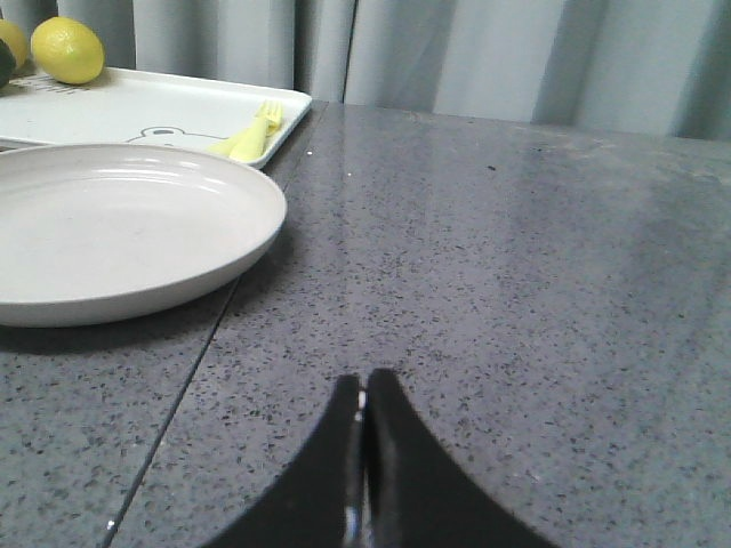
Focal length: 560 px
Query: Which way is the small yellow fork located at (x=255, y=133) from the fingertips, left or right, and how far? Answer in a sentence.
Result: I'd say 9.7 cm left.
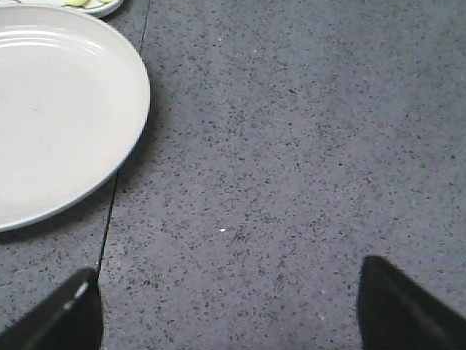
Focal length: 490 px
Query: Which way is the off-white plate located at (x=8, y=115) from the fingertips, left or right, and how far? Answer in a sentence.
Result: I'd say 16.0 cm left.
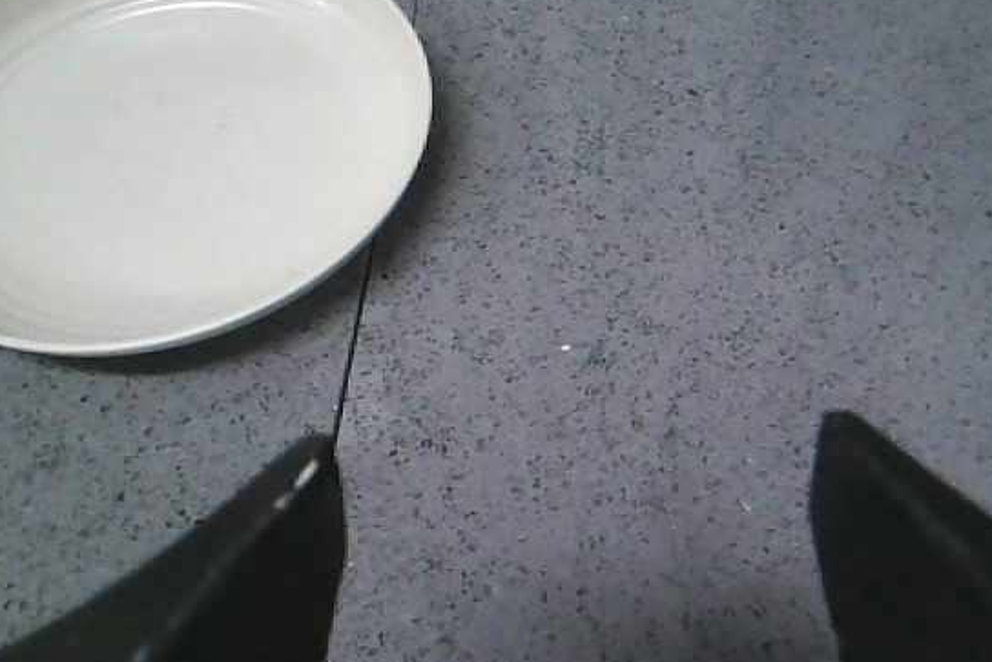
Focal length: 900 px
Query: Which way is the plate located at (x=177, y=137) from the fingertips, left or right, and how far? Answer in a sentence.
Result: I'd say 15.7 cm left.
